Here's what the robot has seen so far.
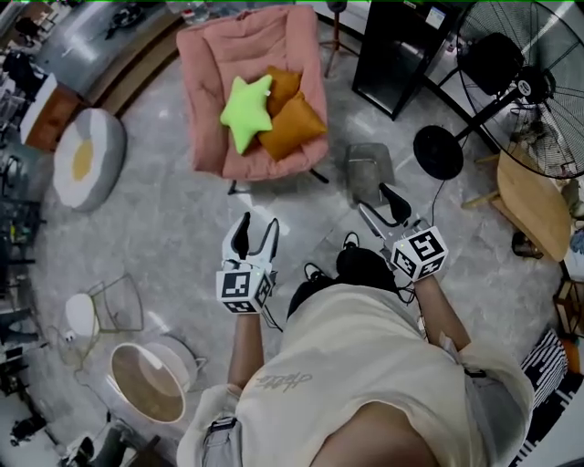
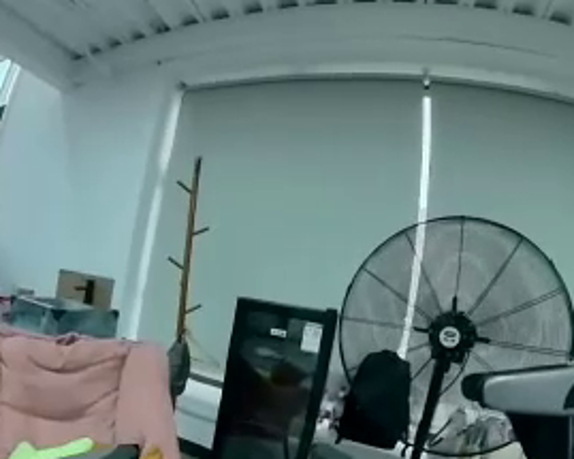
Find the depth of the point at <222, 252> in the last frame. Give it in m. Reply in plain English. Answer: That's 2.03 m.
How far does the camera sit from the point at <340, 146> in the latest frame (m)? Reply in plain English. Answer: 2.05 m from the camera.
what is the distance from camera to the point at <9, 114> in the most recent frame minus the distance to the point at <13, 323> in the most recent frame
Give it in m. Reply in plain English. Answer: Roughly 1.30 m farther from the camera.
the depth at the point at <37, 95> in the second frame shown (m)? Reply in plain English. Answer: The camera is 2.66 m from the point at <37, 95> in the second frame shown.
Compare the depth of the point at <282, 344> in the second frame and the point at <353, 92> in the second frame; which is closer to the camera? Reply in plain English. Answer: The closer one is the point at <282, 344> in the second frame.
